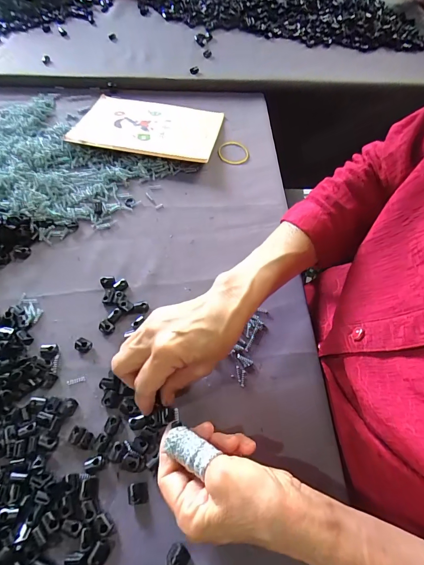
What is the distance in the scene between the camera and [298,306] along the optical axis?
35.9 centimetres

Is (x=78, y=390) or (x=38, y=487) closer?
(x=38, y=487)

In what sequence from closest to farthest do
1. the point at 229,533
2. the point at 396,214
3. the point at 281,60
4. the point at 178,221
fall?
the point at 229,533 < the point at 396,214 < the point at 178,221 < the point at 281,60

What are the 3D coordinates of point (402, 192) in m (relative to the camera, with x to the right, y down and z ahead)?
(0.158, -0.075, 0.259)

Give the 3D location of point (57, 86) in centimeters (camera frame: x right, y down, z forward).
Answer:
(-26.4, -33.8, 57.1)

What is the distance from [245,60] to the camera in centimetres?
61.3

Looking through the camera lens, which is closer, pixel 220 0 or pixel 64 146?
pixel 64 146

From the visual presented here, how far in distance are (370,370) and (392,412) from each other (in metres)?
0.039

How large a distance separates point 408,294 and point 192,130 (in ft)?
1.326

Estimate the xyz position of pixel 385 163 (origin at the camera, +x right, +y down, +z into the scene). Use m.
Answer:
(0.164, -0.112, 0.293)

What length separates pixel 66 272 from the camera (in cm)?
38.6

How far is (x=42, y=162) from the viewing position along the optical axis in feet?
1.511

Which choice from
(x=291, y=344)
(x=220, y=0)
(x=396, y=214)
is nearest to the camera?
(x=396, y=214)

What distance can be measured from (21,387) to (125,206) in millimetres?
240

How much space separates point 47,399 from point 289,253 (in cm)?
26.1

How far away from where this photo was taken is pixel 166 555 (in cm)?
25.3

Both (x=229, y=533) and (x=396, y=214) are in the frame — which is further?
(x=396, y=214)

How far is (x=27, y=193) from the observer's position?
1.366 ft

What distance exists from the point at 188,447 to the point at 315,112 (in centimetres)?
62.1

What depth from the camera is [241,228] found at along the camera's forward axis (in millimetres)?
421

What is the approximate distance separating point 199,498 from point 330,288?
0.283 meters

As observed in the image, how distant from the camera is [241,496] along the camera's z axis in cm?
21.0

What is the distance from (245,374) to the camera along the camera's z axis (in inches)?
12.70
